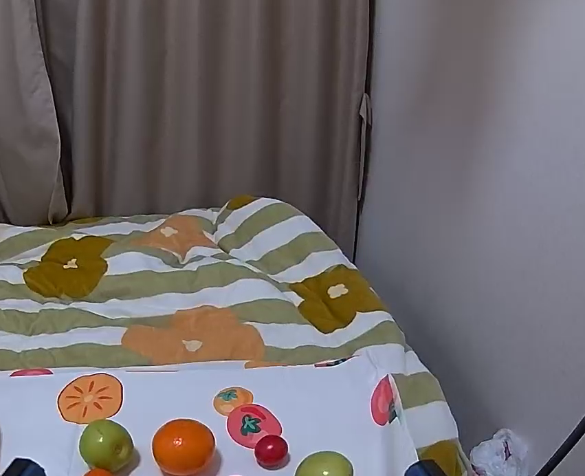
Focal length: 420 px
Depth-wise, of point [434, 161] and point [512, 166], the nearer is point [512, 166].
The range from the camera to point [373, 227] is 148 cm.
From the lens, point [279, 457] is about 37 cm away.
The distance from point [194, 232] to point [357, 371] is 87 cm.
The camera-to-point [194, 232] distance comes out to 127 cm.
